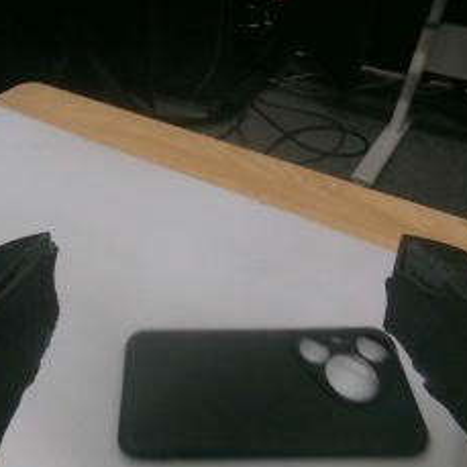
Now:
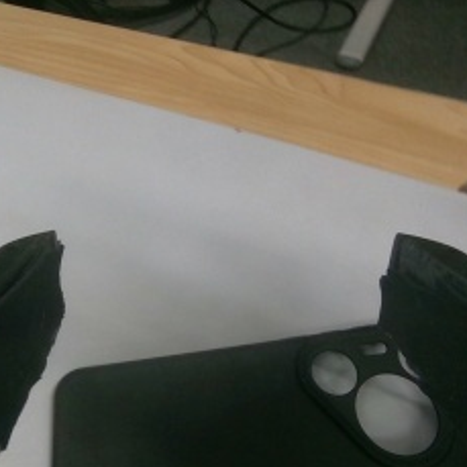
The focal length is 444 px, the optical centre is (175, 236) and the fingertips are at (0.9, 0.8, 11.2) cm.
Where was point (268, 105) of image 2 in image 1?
[285, 192]
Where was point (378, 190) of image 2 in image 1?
[357, 251]
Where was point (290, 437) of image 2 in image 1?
[282, 382]
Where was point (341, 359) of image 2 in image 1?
[319, 343]
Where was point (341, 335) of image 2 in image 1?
[320, 329]
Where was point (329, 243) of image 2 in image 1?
[320, 280]
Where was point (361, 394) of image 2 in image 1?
[330, 364]
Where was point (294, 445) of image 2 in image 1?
[285, 387]
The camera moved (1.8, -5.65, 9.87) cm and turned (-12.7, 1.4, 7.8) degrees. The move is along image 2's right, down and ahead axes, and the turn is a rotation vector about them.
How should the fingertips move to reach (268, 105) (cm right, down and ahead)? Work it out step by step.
Same point in image 1: (285, 192)
Lens distortion: small
Without the rotation = (285, 192) rotated by (12.7, -1.4, -7.8) degrees = (265, 75)
Shift in y = 75 − 105 = -30 px
Pixels from centre = 75 − 236 = -161 px
Depth = (focal length × move down − pixels from centre × move ahead) ÷ shift = (444 × (-5.65) − (-161) × 9.87) ÷ (-30) = (-2508.6 − (-1589.07)) ÷ (-30) = -919.53 ÷ (-30) = 30.7 cm
Right of the camera = (x − centre x) × depth ÷ focal length = (268 − 175) × 30.7 ÷ 444 = 6.4 cm
Down from the camera = (y − centre y) × depth ÷ focal length = (105 − 236) × 30.7 ÷ 444 = -9.1 cm
Offset = (right, down, depth) − fingertips = (6.4, -9.1, 30.7) − (0.9, 0.8, 11.2) = (5.5, -9.9, 19.5) cm
If I closed now, would that point be between the fingertips? no
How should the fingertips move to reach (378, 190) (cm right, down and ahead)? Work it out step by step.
Same point in image 1: (357, 251)
Lens distortion: small
Without the rotation = (357, 251) rotated by (12.7, -1.4, -7.8) degrees = (342, 127)
Shift in y = 127 − 190 = -63 px
Pixels from centre = 127 − 236 = -109 px
Depth = (focal length × move down − pixels from centre × move ahead) ÷ shift = (444 × (-5.65) − (-109) × 9.87) ÷ (-63) = (-2508.6 − (-1075.83)) ÷ (-63) = -1432.77 ÷ (-63) = 22.7 cm
Right of the camera = (x − centre x) × depth ÷ focal length = (378 − 175) × 22.7 ÷ 444 = 10.4 cm
Down from the camera = (y − centre y) × depth ÷ focal length = (190 − 236) × 22.7 ÷ 444 = -2.4 cm
Offset = (right, down, depth) − fingertips = (10.4, -2.4, 22.7) − (0.9, 0.8, 11.2) = (9.5, -3.2, 11.5) cm
If I closed now, would that point be between the fingertips? no
